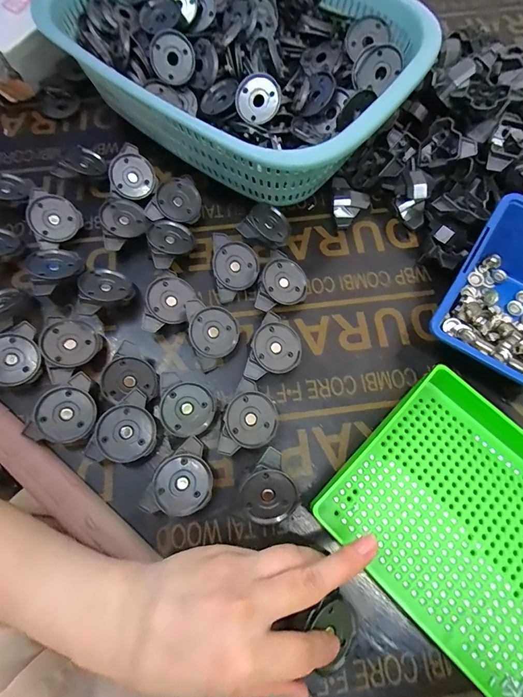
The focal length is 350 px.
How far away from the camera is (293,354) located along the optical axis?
298 mm

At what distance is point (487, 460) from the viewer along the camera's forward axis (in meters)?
0.271

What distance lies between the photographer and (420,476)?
268 millimetres

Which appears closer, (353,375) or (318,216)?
(353,375)

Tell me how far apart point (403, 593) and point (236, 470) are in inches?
5.66

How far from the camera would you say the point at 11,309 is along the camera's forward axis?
0.307 metres

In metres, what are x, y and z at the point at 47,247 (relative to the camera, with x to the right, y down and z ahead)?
(-0.206, -0.097, 0.339)

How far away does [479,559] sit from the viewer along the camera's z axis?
24.8 centimetres

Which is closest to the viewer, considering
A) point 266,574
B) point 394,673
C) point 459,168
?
point 266,574

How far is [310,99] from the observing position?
1.164 feet

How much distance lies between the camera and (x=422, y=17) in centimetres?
31.2

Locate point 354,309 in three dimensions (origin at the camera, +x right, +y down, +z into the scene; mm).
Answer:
(87, -36, 327)

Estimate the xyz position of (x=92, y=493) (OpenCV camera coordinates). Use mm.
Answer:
(-132, 113, 275)

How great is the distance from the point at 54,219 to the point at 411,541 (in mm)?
412

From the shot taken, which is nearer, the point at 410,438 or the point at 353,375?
the point at 410,438

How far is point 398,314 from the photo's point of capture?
0.326m

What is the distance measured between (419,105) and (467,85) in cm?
4.4

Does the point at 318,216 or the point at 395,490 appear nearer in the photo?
the point at 395,490

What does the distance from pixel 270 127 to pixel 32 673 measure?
0.455 metres

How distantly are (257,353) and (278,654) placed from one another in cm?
18.6

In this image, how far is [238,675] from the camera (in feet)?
0.548

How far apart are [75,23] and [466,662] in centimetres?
62.6

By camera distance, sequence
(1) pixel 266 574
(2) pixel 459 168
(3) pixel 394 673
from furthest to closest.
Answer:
1. (2) pixel 459 168
2. (3) pixel 394 673
3. (1) pixel 266 574
